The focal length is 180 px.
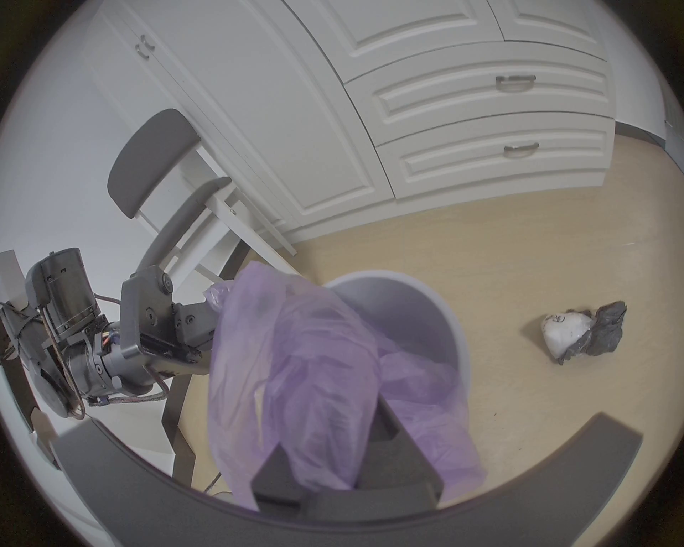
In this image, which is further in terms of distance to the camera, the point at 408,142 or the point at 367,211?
the point at 367,211

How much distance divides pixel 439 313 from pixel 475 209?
0.51 m

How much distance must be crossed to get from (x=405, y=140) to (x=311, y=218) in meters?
0.44

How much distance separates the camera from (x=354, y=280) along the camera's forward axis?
0.24 m

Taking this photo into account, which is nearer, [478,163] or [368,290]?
[368,290]

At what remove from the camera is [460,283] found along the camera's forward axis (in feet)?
1.29

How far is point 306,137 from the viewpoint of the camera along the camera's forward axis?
44.4cm

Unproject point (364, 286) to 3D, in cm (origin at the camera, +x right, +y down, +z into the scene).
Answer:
(3.1, 1.6, 24.1)

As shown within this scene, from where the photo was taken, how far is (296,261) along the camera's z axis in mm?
790

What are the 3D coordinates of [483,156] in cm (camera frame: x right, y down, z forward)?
(38.1, -31.6, 36.7)

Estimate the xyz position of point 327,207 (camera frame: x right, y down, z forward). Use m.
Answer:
(-0.049, -0.243, 0.649)

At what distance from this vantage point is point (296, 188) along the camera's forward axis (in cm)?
60.3

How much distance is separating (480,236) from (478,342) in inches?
11.30

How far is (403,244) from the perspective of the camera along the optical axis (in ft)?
1.81

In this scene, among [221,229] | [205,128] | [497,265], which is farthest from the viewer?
[205,128]

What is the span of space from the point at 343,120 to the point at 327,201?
0.28 meters

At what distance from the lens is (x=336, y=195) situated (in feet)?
1.98

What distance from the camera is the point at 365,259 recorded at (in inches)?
23.54

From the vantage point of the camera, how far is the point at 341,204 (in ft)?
2.07

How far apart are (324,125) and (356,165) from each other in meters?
0.14

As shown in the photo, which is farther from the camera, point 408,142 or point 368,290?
point 408,142

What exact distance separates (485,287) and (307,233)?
690mm

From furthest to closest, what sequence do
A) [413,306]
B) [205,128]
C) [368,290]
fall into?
[205,128]
[368,290]
[413,306]
